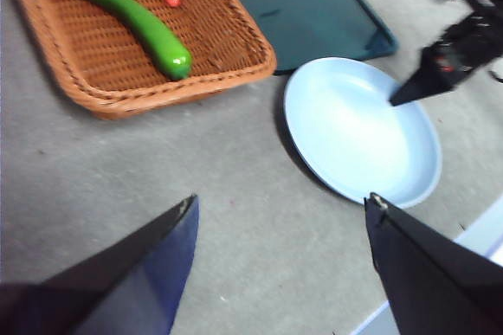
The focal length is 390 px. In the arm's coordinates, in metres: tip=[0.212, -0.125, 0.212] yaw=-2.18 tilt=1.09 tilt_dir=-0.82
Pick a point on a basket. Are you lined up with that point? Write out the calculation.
Basket: pixel (104, 97)
Spot straight below the gripper: below the image
Offset right in the image ≈ -0.089 m
Offset up in the image ≈ 0.136 m
Image right, in the arm's axes = (cos(yaw), sin(yaw)) = (cos(-2.18), sin(-2.18)) = (-0.572, -0.820)
Image up, in the arm's axes = (-sin(yaw), cos(yaw)) = (0.820, -0.572)
Move = offset right × image right + offset up × image up = -0.089 × (-0.572, -0.820) + 0.136 × (0.820, -0.572) = (0.162, -0.005) m
Goal = tip + move = (0.212, -0.125) + (0.162, -0.005) = (0.374, -0.130) m
Length of the move = √(0.162² + (-0.005)²) = 0.162 m
Lined up (within 0.02 m)? 0.162 ≥ 0.02, so no
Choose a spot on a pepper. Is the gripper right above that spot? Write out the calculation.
Pepper: pixel (125, 15)
Spot straight below the gripper: below the image
Offset right in the image ≈ -0.102 m
Offset up in the image ≈ 0.264 m
Image right, in the arm's axes = (cos(yaw), sin(yaw)) = (cos(-2.18), sin(-2.18)) = (-0.572, -0.820)
Image up, in the arm's axes = (-sin(yaw), cos(yaw)) = (0.820, -0.572)
Move = offset right × image right + offset up × image up = -0.102 × (-0.572, -0.820) + 0.264 × (0.820, -0.572) = (0.275, -0.067) m
Goal = tip + move = (0.212, -0.125) + (0.275, -0.067) = (0.487, -0.192) m
Length of the move = √(0.275² + (-0.067)²) = 0.283 m
Lined up (within 0.02 m)? 0.283 ≥ 0.02, so no
